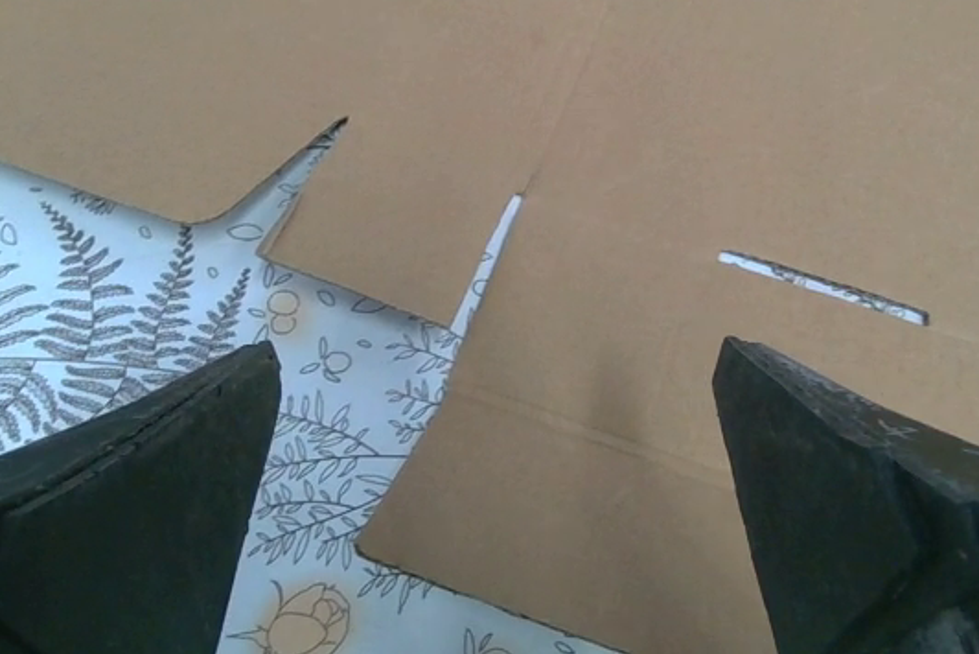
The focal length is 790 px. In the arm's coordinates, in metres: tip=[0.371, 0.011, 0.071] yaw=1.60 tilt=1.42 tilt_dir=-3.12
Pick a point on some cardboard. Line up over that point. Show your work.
Cardboard: pixel (854, 45)
Spot straight below the gripper: (490, 454)
Error right in the picture ≈ 0.122 m
Error up in the picture ≈ 0.141 m
Picture right, in the arm's axes = (cos(yaw), sin(yaw)) = (cos(1.60), sin(1.60)) = (-0.029, 1.000)
Picture up, in the arm's axes = (-sin(yaw), cos(yaw)) = (-1.000, -0.029)
Move = error right × picture right + error up × picture up = 0.122 × (-0.029, 1.000) + 0.141 × (-1.000, -0.029) = (-0.145, 0.118) m
Goal = tip + move = (0.371, 0.011) + (-0.145, 0.118) = (0.226, 0.129) m
Distance to move = √((-0.145)² + 0.118²) = 0.187 m
Lined up already (within 0.02 m)? 0.187 ≥ 0.02, so no
